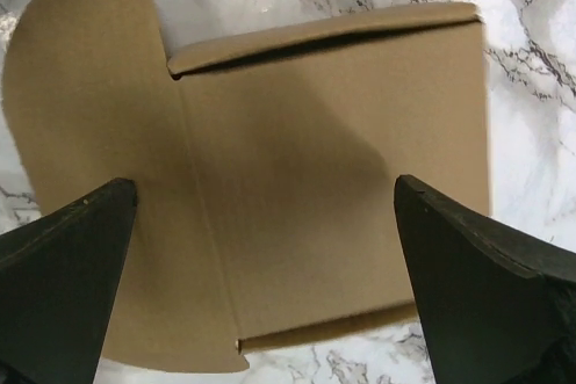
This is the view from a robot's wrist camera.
[request] how far in front of the tool tip is the paper box at pixel (335, 158), along the approach
[reply] Roughly 0.010 m
[request] How far do I shift left or right to line up with the paper box at pixel (335, 158)?
[reply] Right by 0.025 m
